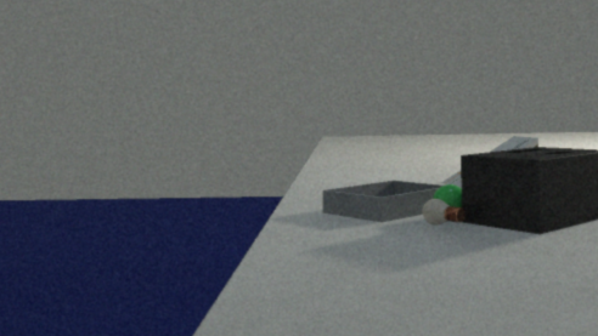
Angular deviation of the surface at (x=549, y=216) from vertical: 0 deg
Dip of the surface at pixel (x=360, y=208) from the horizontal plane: 90 deg
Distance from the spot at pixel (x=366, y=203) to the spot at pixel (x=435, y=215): 6.6 cm
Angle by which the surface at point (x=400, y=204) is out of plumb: 0 deg
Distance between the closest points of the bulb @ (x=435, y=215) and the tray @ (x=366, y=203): 2.9 cm
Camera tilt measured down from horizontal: 6 deg
